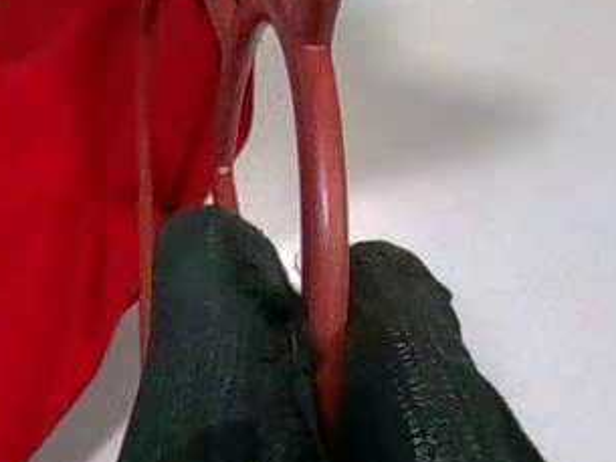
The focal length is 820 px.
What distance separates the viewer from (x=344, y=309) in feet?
0.250

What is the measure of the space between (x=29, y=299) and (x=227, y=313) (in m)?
0.168

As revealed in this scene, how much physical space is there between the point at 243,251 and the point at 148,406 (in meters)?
0.018

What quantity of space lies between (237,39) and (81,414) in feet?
0.512

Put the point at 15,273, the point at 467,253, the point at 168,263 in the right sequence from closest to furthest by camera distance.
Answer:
the point at 168,263
the point at 15,273
the point at 467,253

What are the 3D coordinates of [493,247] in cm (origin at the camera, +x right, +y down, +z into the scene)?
(7.5, 0.7, 34.3)

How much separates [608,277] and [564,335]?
0.042 meters

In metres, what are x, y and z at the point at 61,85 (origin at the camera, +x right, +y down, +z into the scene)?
(-0.071, -0.042, 0.231)

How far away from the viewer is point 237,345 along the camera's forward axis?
0.067m

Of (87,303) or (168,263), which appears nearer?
(168,263)

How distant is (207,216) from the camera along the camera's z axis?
83 mm

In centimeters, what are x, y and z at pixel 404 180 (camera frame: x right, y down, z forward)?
(4.1, -2.2, 36.0)

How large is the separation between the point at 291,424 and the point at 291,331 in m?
0.010

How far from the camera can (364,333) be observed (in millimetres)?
74

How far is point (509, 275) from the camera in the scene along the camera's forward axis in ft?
1.095

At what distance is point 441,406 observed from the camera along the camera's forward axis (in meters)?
0.066

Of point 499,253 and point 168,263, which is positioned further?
point 499,253

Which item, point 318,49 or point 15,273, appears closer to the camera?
point 318,49

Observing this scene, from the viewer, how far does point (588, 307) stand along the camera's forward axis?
1.088 ft

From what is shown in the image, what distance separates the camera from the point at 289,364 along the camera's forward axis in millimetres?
68

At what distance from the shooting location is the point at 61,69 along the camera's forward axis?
23.2cm

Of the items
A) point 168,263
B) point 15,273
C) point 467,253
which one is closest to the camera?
point 168,263

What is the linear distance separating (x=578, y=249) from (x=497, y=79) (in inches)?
4.72
